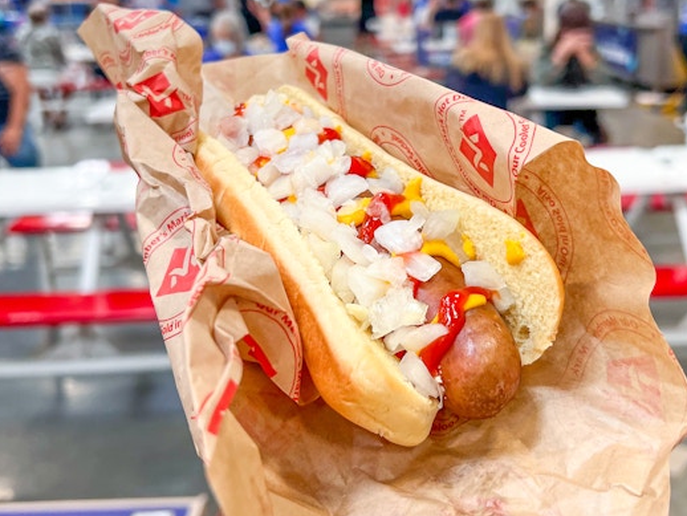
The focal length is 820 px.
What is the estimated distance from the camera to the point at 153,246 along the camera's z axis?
4.61ft

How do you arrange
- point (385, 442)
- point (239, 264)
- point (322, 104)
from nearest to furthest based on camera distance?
point (239, 264) → point (385, 442) → point (322, 104)

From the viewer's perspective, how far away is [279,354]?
1.30m

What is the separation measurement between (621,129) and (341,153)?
25.6ft

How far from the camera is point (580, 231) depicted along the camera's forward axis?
4.55 feet

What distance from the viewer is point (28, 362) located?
379 cm

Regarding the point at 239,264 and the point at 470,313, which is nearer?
the point at 239,264

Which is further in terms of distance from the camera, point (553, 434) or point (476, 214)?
point (476, 214)

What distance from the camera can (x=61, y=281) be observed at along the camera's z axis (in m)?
5.51

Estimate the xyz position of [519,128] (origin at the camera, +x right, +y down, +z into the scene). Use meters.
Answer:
(0.28, -0.21, 1.30)

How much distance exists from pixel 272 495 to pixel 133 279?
4.40 meters

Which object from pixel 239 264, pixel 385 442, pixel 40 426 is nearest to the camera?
pixel 239 264

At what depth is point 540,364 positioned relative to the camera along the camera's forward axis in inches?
58.9

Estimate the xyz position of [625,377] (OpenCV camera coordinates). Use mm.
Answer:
(449, 190, 1312)

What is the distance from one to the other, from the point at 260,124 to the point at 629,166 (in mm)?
2574

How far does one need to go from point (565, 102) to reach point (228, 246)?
4.92 m

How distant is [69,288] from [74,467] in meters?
2.07

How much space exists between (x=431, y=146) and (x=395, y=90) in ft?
0.45

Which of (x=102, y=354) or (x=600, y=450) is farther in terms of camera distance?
(x=102, y=354)

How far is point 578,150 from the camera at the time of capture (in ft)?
4.16

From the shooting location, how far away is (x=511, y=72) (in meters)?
5.25

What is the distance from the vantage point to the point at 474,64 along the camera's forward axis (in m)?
5.22

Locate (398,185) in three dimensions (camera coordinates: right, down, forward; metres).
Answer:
(0.12, -0.16, 1.84)
